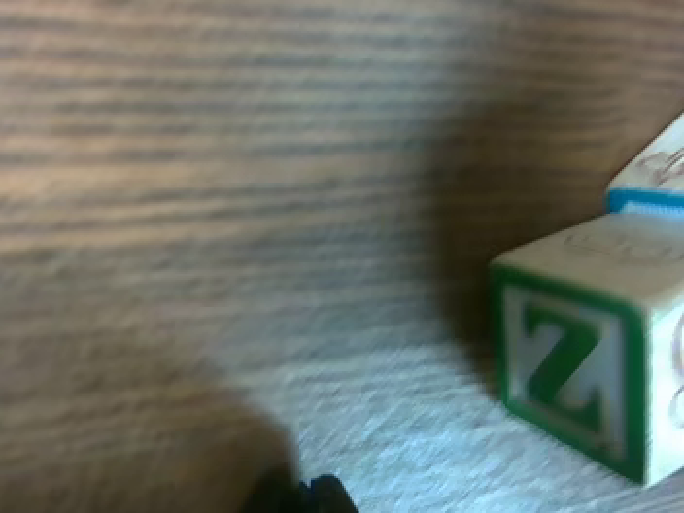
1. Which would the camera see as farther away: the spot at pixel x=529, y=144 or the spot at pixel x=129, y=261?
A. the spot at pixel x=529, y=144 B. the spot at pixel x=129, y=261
A
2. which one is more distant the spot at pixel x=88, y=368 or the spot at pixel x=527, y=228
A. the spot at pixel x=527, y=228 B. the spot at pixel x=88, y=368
A
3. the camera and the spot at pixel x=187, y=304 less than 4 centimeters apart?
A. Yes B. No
B
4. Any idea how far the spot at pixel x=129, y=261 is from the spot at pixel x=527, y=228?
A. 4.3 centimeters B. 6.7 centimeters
B
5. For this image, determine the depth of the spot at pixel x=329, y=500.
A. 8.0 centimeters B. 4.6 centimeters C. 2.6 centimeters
A
